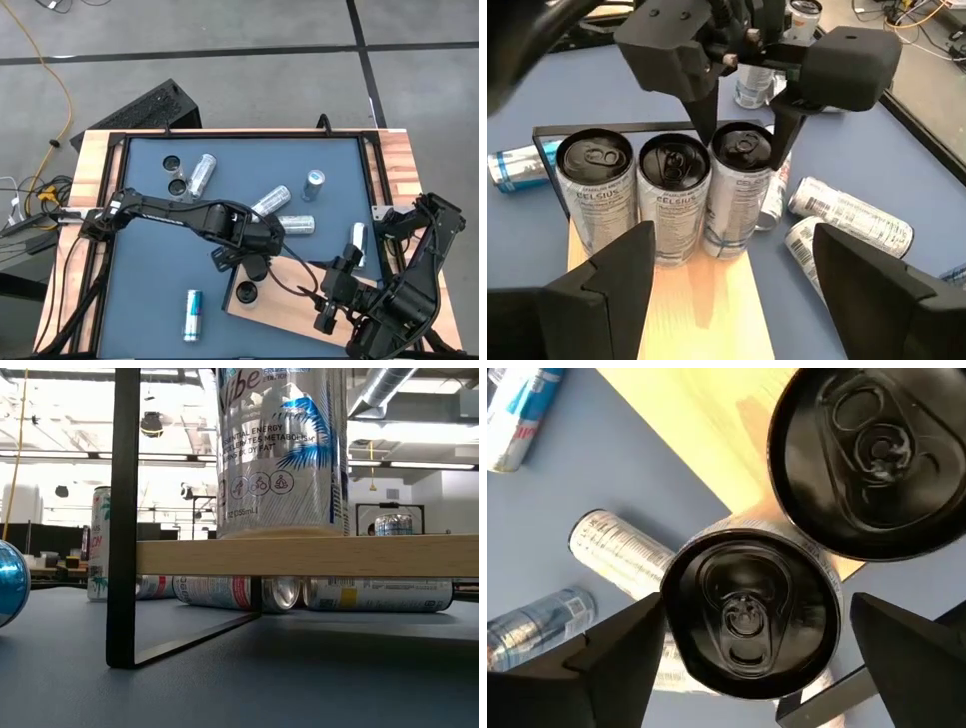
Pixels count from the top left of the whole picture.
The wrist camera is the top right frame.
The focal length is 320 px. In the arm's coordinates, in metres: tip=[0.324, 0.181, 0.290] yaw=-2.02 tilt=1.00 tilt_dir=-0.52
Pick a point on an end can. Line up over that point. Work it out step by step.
End can: at (738, 190)
Where the gripper would land: (694, 350)
Error right in the image ≈ 0.022 m
Error up in the image ≈ 0.095 m
Image right, in the arm's axes = (cos(yaw), sin(yaw)) = (cos(-2.02), sin(-2.02)) = (-0.434, -0.901)
Image up, in the arm's axes = (-sin(yaw), cos(yaw)) = (0.901, -0.434)
Move = error right × image right + error up × image up = 0.022 × (-0.434, -0.901) + 0.095 × (0.901, -0.434) = (0.076, -0.061) m
New position = tip + move = (0.324, 0.181) + (0.076, -0.061) = (0.400, 0.120) m
Distance to move = √(0.076² + (-0.061)²) = 0.097 m
Lined up before moving (within 0.02 m)? 0.097 ≥ 0.02, so no
